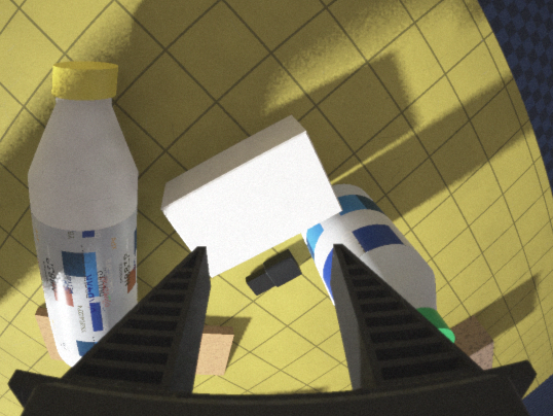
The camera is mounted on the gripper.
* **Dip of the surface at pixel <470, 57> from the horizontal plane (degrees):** 0
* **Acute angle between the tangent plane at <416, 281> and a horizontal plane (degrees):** 63
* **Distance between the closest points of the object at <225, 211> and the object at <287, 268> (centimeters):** 2.7
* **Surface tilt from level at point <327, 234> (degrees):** 90
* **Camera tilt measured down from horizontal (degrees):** 60
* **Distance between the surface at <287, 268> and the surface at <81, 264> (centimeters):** 12.3
